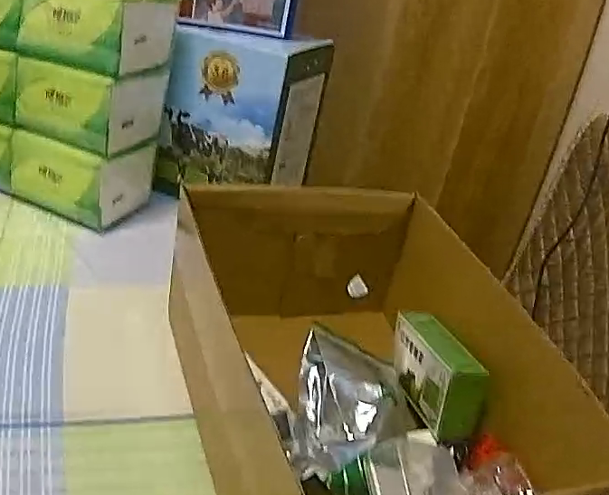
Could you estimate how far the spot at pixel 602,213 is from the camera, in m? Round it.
0.90m
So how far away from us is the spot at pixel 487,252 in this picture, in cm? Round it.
114cm
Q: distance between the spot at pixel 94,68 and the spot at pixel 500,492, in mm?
505mm
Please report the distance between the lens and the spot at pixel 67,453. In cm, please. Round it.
43cm
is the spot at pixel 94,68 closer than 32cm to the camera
no
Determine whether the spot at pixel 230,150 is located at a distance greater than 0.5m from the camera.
yes
